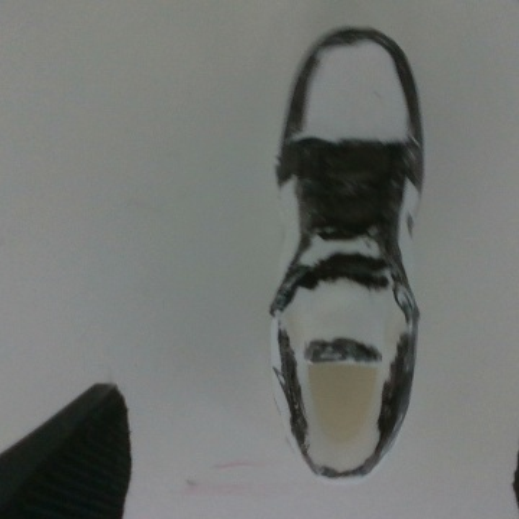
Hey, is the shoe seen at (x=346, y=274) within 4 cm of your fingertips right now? No
